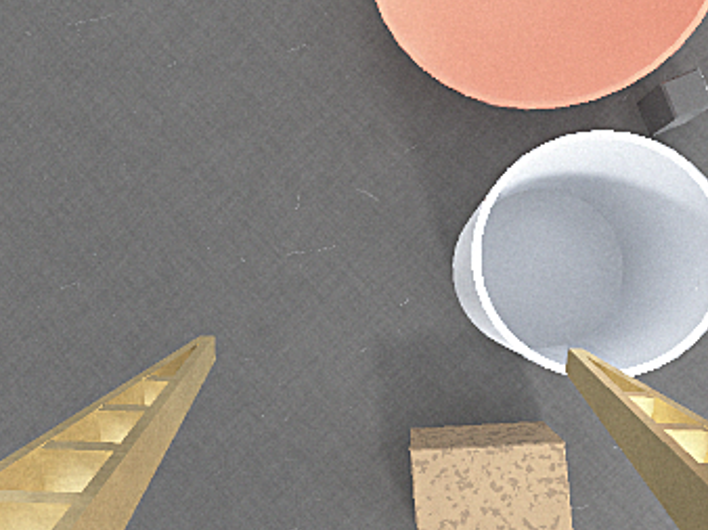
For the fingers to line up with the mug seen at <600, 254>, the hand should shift 12.0 centimeters right.
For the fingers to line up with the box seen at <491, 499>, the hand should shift 5.5 centimeters right.
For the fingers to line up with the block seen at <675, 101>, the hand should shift 14.4 centimeters right.
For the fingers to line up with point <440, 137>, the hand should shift 3.7 centimeters right.
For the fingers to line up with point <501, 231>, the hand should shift 6.9 centimeters right.
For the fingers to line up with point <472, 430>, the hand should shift 5.2 centimeters right.
